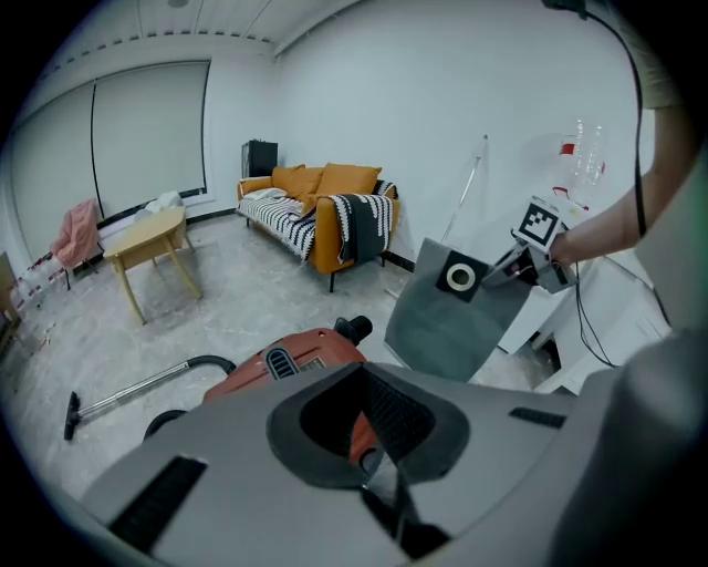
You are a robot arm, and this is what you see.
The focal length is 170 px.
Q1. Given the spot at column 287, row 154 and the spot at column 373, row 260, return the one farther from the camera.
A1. The spot at column 287, row 154

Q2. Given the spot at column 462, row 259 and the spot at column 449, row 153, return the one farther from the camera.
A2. The spot at column 449, row 153

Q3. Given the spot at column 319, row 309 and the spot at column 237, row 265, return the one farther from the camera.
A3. The spot at column 237, row 265

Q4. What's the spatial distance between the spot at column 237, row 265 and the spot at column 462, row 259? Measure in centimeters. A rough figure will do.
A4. 143cm

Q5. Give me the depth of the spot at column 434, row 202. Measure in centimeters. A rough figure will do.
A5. 104cm

